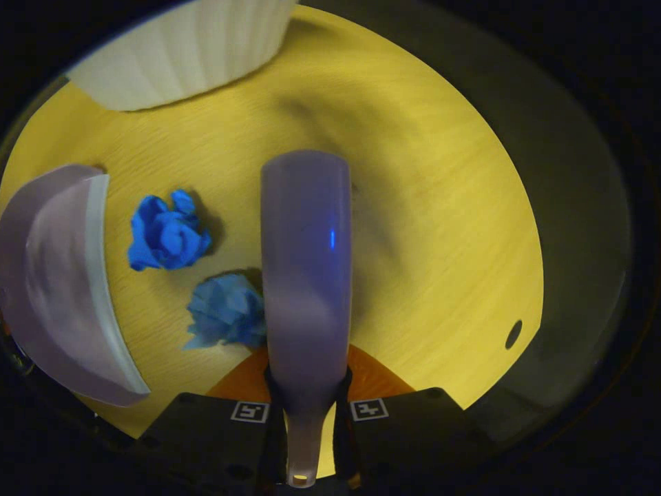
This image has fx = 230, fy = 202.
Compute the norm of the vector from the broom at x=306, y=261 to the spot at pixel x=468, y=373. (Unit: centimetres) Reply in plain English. It comes to 26.7cm.
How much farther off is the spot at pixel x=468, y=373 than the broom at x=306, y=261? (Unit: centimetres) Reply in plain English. Approximately 11.0cm.
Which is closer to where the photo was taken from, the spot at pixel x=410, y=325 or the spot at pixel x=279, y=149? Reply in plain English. The spot at pixel x=279, y=149 is nearer the lens.
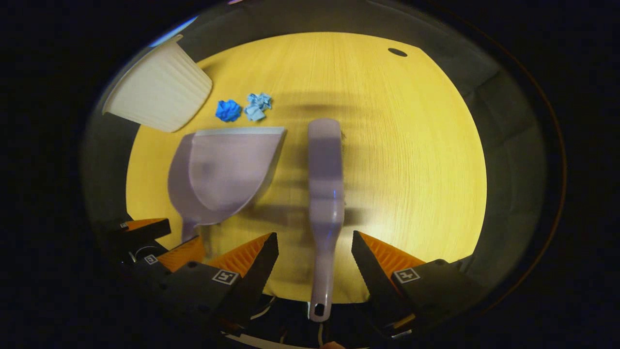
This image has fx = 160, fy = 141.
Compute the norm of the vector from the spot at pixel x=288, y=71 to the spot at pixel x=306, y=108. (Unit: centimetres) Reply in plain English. It comes to 12.3cm.
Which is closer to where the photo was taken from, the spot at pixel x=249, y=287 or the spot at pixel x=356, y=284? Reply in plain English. The spot at pixel x=249, y=287 is nearer the lens.
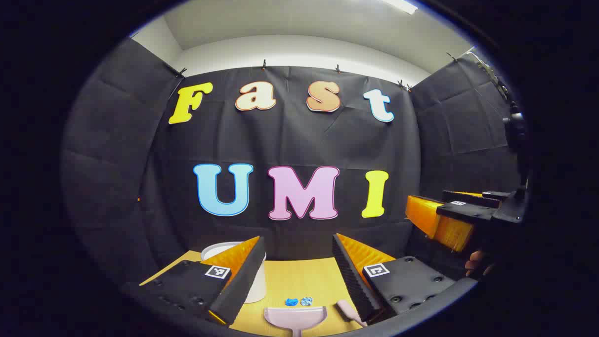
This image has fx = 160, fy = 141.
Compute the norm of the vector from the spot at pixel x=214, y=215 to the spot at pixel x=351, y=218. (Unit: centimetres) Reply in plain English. It comes to 68.3cm.
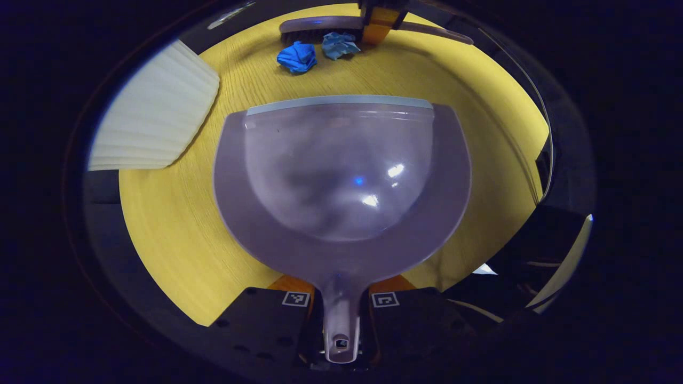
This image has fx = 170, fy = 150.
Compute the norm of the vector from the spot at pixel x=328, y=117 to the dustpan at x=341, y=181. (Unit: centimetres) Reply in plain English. It comes to 7.0cm.
